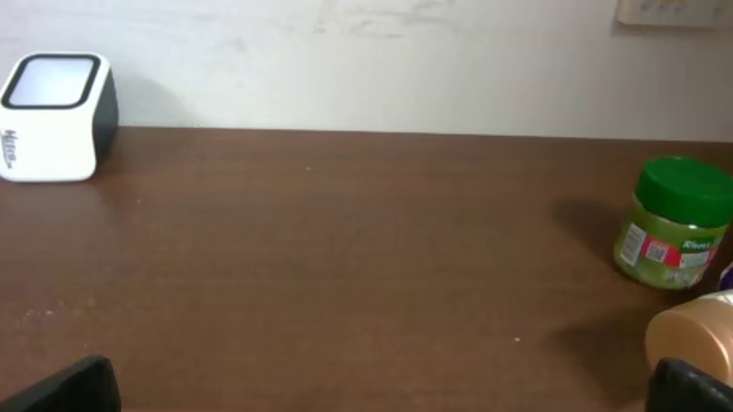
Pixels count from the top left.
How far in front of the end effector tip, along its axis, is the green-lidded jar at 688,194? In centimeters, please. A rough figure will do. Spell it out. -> twenty-five centimetres
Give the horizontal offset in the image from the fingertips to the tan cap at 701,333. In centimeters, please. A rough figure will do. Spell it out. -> right fifteen centimetres
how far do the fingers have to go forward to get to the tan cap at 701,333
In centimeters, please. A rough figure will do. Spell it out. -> twelve centimetres
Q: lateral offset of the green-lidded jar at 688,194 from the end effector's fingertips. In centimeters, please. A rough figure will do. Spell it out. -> right twenty-one centimetres
